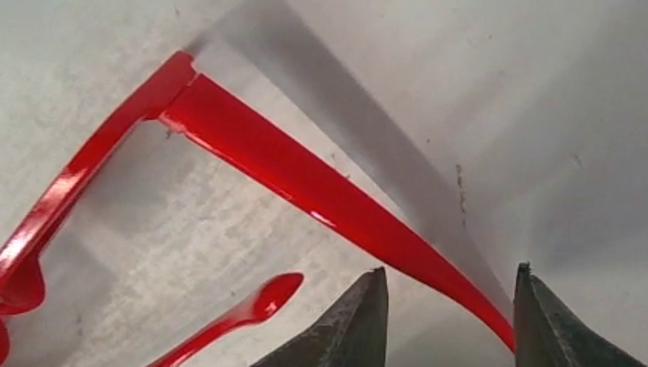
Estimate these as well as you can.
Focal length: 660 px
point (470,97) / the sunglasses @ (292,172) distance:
0.041 m.
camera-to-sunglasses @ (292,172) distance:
0.134 m.
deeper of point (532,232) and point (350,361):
Point (532,232).
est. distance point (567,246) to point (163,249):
0.100 m.
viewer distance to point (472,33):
0.134 m.
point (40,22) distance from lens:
0.162 m.
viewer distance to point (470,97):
0.139 m.
